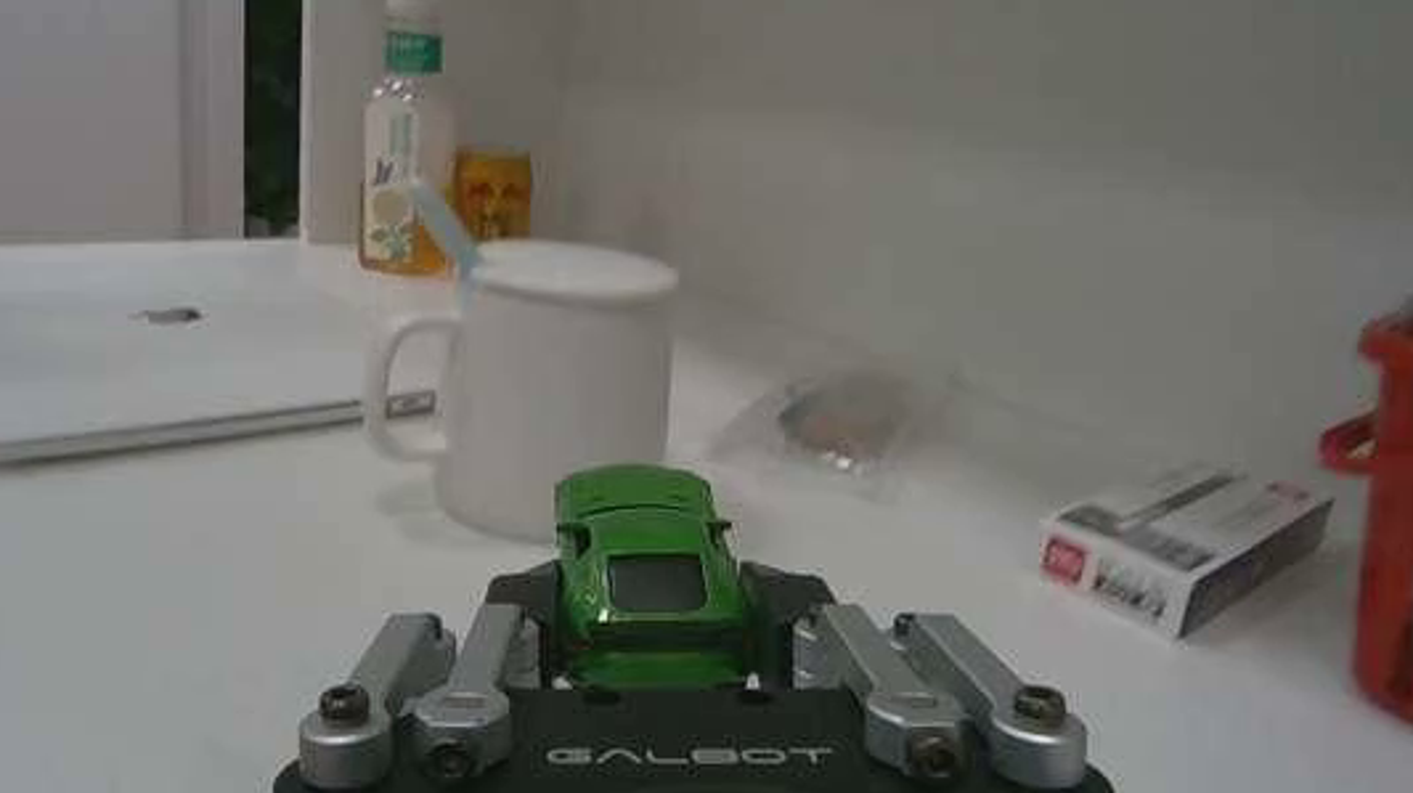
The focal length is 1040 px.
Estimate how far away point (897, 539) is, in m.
0.413
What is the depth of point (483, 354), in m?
0.369
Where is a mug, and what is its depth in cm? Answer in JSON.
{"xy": [544, 380], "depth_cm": 36.5}
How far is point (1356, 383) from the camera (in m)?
0.456
